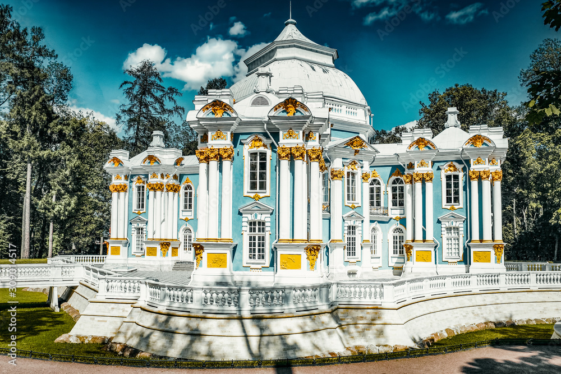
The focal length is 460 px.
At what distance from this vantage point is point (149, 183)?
26.5 meters

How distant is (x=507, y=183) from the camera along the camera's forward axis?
3491 centimetres

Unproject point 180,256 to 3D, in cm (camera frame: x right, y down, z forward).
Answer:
(-580, 403, 2675)

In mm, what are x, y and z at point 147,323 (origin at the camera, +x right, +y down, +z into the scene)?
(-3548, 3661, 12359)

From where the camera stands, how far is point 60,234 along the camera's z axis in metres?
34.4

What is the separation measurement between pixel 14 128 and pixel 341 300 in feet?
89.0

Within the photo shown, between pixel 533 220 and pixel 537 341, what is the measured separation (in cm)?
2487

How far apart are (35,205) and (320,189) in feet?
78.6

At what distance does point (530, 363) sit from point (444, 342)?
319cm

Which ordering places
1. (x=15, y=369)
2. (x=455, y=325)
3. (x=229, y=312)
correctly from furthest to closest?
(x=455, y=325), (x=229, y=312), (x=15, y=369)

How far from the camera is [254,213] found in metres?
16.8

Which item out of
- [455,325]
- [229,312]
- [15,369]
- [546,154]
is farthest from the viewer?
[546,154]

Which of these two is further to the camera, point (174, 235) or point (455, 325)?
point (174, 235)

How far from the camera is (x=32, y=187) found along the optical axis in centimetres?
3634

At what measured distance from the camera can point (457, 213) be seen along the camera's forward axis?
917 inches

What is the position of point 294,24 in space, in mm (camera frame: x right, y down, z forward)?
(988, -11232, 31906)

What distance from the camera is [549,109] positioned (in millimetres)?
6445

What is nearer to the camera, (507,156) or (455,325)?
(455,325)

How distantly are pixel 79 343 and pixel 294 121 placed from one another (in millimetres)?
9639

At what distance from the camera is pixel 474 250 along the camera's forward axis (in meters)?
22.6

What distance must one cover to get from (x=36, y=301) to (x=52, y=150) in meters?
15.5

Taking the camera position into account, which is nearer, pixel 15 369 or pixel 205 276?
pixel 15 369

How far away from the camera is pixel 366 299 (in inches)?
543
